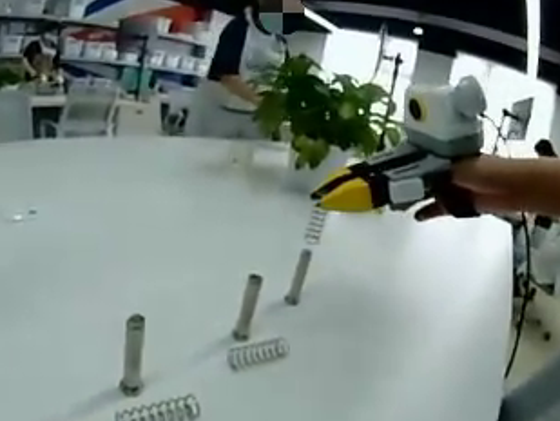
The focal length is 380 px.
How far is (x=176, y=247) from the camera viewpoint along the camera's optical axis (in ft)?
1.473

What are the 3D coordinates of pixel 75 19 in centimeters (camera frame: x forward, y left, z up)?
(416.4, 256.4, 270.7)

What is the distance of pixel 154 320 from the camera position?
0.301 meters

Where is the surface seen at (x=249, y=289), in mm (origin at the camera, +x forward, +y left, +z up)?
(295, 24, -62)

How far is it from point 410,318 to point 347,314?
8.8 cm

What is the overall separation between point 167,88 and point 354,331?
509.4cm

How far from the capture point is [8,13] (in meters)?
3.460

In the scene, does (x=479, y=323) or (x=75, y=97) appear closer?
(x=479, y=323)

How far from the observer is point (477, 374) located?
336 mm

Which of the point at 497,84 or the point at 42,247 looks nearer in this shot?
the point at 42,247

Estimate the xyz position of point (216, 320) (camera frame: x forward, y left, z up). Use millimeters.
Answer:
(325, 55, -96)

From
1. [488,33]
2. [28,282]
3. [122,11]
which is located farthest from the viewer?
[122,11]

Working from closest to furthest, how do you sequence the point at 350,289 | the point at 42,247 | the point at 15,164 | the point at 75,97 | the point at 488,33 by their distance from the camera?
the point at 42,247 → the point at 350,289 → the point at 15,164 → the point at 75,97 → the point at 488,33

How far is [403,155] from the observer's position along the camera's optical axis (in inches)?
14.91

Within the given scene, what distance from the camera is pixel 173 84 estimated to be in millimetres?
4939

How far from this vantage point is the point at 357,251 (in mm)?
601

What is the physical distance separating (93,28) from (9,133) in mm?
4482

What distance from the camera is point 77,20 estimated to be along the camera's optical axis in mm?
4188

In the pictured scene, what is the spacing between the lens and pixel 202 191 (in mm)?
726

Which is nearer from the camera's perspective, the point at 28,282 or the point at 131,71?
the point at 28,282

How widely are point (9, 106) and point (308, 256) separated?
104.0 cm

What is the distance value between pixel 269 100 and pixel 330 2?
4903 mm

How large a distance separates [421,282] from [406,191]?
26.2cm
